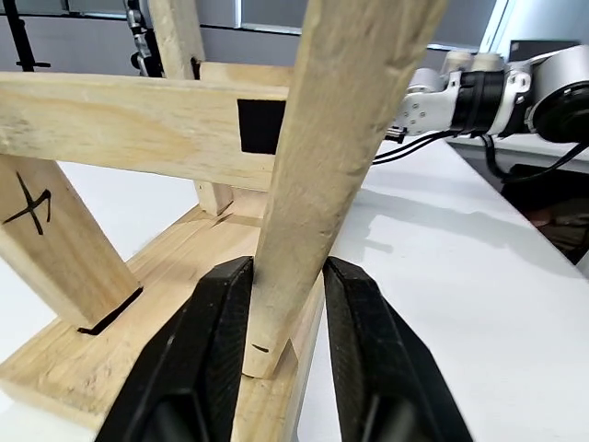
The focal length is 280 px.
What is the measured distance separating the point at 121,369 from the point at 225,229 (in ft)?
0.50

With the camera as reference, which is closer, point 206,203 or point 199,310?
point 199,310

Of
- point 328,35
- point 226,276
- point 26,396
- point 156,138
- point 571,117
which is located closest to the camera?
point 328,35

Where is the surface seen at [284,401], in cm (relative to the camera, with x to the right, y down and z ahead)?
(-0.5, 8.1, 14.2)

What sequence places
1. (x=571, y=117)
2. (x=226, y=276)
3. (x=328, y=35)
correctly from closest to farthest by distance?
(x=328, y=35) < (x=226, y=276) < (x=571, y=117)

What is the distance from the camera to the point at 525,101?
273 millimetres

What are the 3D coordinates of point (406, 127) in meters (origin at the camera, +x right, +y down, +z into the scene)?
(0.130, -0.132, 0.324)

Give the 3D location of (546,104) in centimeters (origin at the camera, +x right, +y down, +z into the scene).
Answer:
(23.6, -12.8, 26.0)

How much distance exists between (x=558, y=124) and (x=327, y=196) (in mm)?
321

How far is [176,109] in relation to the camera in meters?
0.10

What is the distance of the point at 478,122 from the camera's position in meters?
0.29

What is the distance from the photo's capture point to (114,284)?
182 millimetres

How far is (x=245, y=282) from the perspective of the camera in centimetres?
8.7

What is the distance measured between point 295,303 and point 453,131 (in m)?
0.31

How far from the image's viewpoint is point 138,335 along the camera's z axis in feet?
0.57

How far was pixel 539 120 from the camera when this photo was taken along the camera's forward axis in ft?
0.89

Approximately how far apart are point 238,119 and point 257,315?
7.3 cm

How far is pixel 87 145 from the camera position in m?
0.11

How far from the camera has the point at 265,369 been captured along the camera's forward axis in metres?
0.14

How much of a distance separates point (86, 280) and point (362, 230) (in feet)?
0.86

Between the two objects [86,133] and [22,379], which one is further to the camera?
[22,379]

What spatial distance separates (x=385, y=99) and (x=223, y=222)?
25.3 cm
